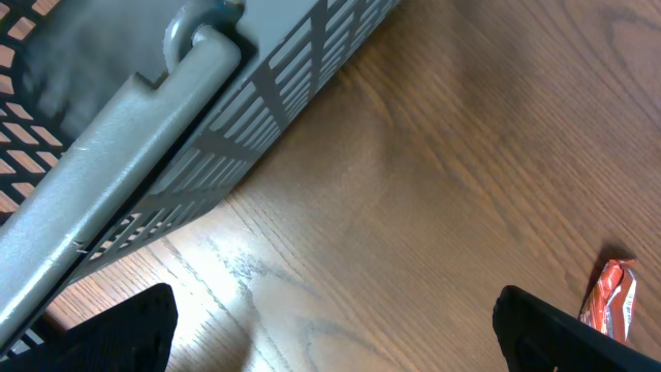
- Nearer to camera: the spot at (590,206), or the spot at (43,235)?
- the spot at (43,235)
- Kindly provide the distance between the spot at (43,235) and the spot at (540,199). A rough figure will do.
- ~398 mm
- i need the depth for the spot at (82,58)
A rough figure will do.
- ~329 mm
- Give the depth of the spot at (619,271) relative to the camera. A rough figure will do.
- ~333 mm
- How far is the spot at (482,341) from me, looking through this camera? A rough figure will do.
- ~349 mm
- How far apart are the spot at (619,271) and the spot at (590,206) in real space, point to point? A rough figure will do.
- ~69 mm
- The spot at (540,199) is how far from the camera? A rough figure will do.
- ~353 mm
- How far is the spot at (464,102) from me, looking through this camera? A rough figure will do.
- ~354 mm
